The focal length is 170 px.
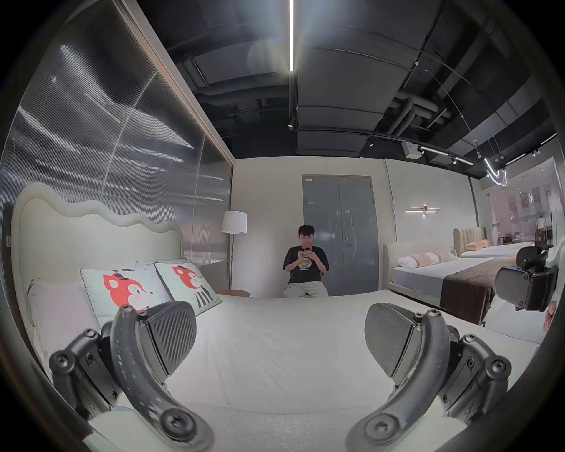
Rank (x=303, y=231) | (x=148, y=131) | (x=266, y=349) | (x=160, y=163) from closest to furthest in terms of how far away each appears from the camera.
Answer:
(x=266, y=349)
(x=148, y=131)
(x=160, y=163)
(x=303, y=231)

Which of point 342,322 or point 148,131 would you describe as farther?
point 148,131

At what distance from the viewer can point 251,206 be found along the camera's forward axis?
3.119 m

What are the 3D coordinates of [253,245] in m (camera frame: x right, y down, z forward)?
(-0.527, 0.352, 2.985)

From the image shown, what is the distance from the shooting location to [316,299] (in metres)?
1.285

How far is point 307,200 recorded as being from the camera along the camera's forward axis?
3.097m

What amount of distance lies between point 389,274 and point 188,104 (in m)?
4.037

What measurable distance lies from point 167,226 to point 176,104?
1364 mm

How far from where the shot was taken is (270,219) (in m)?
3.059

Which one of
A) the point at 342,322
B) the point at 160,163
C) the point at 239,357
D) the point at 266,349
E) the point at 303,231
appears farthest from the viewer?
the point at 303,231

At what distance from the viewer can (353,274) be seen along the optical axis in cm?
286.0

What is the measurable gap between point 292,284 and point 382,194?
2.665 metres

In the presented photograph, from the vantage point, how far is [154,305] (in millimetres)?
552

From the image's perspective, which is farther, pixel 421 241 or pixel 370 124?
pixel 421 241

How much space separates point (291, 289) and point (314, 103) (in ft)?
7.631

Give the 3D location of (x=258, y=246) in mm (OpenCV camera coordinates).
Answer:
(-446, 372, 2979)

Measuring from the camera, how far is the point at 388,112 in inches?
103.03

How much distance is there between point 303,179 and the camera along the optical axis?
10.349 feet

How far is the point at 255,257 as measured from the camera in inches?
115.81

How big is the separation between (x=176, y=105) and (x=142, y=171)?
0.931 meters

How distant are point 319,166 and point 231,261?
2.507m

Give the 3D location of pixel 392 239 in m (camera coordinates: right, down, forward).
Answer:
(2.178, 0.282, 2.877)

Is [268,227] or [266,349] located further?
[268,227]
